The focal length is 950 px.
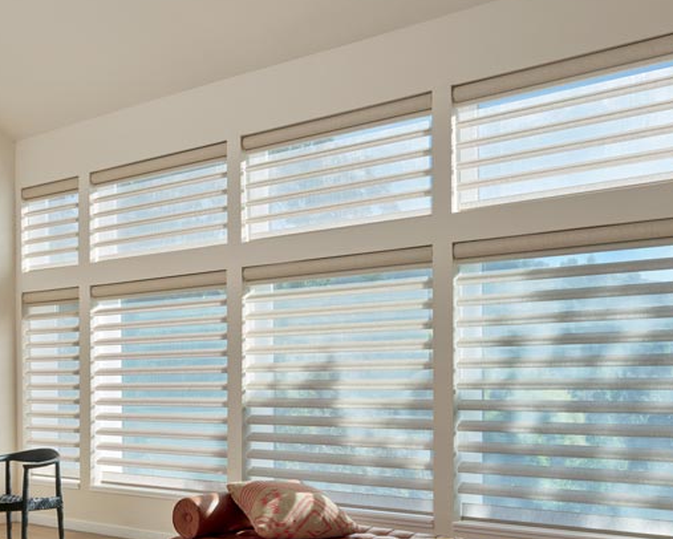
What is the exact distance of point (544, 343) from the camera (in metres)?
5.22

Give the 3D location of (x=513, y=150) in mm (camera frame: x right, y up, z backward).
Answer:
(1020, 685, -5483)

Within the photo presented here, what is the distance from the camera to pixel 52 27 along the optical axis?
6.96m

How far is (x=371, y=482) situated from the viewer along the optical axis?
19.3 ft

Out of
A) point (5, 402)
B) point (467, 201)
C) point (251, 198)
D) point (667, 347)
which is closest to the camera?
point (667, 347)

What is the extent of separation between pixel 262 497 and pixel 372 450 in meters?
1.33

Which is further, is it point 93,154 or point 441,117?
point 93,154

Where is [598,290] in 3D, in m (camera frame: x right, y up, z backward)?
(1.40, -0.11, -5.04)

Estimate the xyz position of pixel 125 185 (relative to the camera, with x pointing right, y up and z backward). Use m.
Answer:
(-1.69, 0.67, -7.68)

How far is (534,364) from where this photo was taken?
17.2 ft

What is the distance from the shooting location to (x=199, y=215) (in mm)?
7107

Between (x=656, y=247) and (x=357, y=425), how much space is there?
2.18 metres

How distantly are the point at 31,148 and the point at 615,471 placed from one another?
19.0 ft

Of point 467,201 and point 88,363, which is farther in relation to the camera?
point 88,363

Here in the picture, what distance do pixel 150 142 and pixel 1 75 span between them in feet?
4.53

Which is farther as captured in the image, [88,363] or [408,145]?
[88,363]

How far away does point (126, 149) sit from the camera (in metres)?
7.58

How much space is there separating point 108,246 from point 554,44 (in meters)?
4.12

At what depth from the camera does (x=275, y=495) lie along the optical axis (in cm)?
473

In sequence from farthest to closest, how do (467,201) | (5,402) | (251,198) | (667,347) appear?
(5,402), (251,198), (467,201), (667,347)

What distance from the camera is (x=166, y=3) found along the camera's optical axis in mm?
6384

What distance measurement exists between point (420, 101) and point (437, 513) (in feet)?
8.17

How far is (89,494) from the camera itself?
24.9 ft
